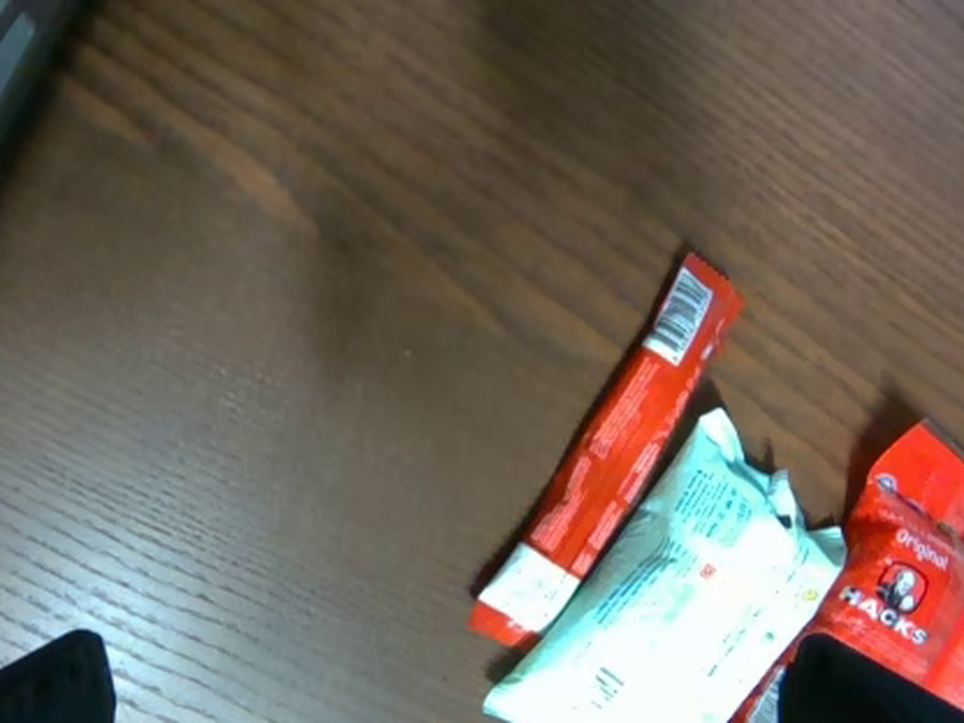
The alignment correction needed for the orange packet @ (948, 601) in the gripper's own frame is 18.4 cm to the right and 10.9 cm down.
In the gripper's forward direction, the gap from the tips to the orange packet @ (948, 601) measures 14.2 cm.
